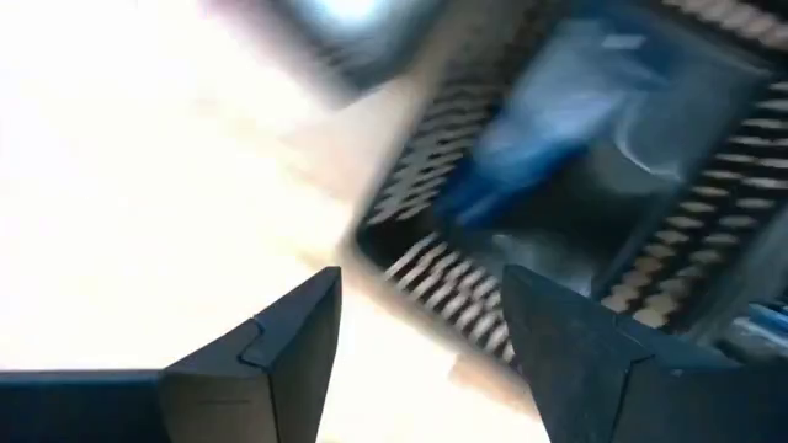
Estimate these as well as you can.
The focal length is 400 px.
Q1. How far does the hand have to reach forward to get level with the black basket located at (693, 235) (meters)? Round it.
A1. 0.04 m

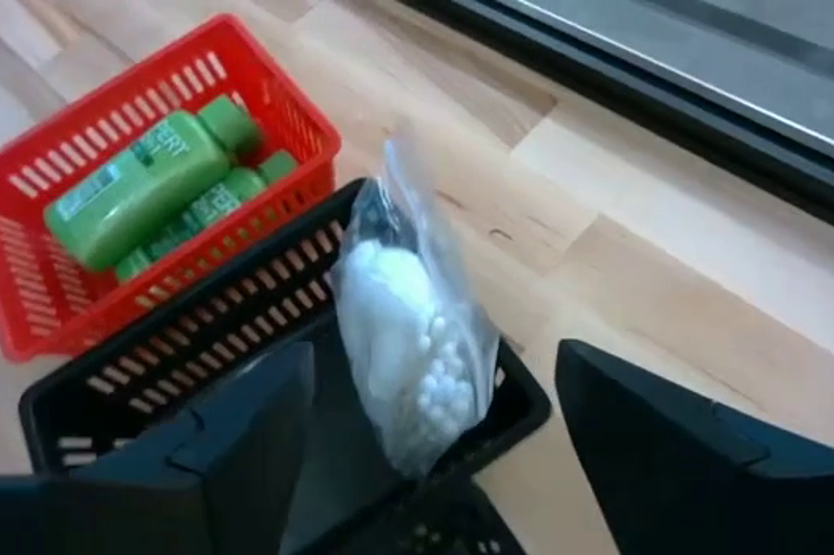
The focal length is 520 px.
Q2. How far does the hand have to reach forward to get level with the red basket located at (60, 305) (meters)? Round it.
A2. 0.12 m

